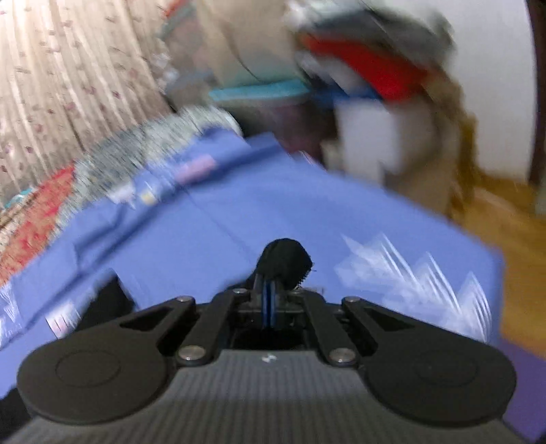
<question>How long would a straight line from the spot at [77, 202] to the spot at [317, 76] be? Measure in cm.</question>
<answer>70.6</answer>
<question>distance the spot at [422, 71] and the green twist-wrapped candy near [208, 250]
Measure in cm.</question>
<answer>green twist-wrapped candy not visible</answer>
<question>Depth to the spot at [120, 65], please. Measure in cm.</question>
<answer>94.2</answer>
